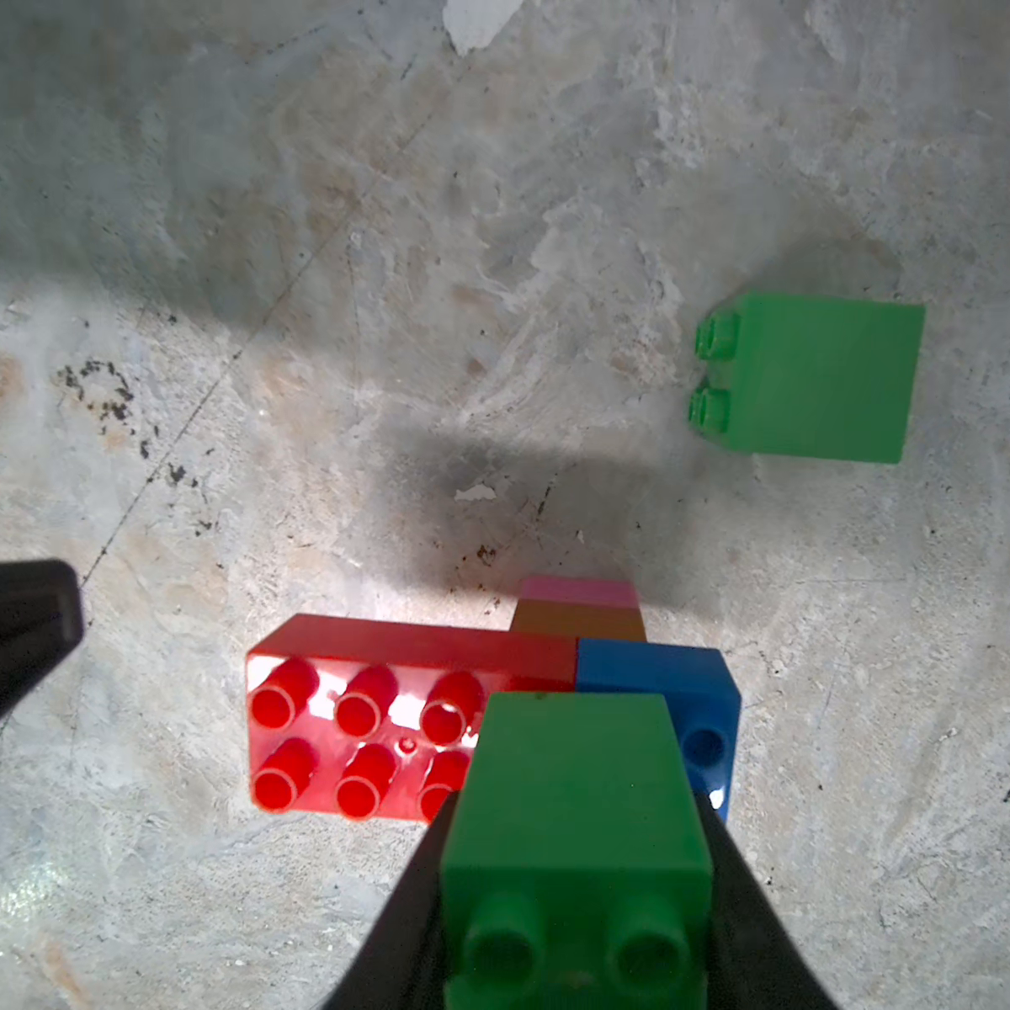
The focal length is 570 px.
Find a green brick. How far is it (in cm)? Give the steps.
Location: (573, 857)
Opposite edges: (443, 851), (708, 851)
Apparent span = 708 - 443 = 265 px
Actual span ≈ 3.1 cm
Distance from the camera = focal length × actual span / apparent span = 570 × 3.1 / 265 = 6.7 cm
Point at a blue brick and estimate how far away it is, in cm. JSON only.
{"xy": [618, 667], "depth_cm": 11.1}
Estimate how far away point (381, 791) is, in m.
0.108
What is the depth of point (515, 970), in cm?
6.2
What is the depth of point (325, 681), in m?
0.109
